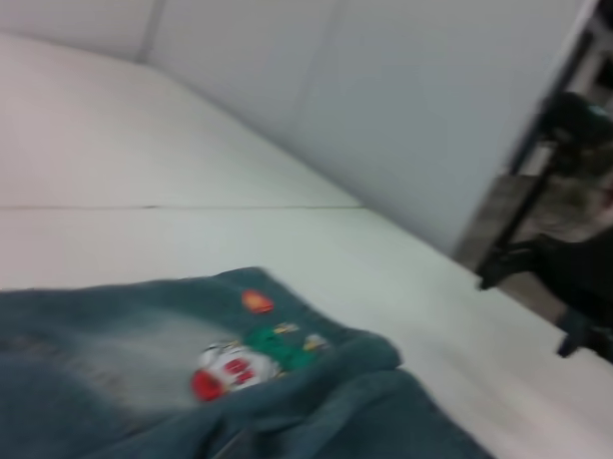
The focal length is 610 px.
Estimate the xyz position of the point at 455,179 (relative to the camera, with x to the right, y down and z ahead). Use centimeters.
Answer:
(24.4, -8.3, 100.0)

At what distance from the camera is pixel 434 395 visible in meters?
0.533

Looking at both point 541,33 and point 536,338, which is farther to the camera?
point 541,33

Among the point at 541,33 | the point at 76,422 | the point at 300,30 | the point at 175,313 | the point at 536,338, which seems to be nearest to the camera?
the point at 76,422

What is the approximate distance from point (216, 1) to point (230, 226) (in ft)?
2.308

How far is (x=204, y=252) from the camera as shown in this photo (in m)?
0.584

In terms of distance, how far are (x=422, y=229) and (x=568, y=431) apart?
1.612ft

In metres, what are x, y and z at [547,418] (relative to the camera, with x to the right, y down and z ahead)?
(0.230, 0.181, 0.590)

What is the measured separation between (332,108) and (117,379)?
81.9 cm

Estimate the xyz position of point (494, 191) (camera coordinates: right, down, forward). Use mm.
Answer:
(301, -62, 984)

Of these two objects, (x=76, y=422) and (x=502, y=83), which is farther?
(x=502, y=83)

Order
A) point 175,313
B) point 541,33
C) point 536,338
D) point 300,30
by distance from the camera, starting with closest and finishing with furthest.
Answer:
point 175,313 < point 536,338 < point 541,33 < point 300,30

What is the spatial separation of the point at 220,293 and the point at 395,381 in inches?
6.13

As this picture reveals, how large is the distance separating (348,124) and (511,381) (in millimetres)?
592

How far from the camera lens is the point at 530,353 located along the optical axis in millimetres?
718

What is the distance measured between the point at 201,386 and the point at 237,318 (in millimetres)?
97

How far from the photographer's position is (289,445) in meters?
0.359

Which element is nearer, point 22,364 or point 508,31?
point 22,364

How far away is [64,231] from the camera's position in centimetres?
50.8

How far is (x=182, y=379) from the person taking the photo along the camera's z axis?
15.45 inches

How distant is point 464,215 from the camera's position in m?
0.998

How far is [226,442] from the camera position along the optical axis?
1.112 feet

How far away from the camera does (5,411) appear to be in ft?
1.019
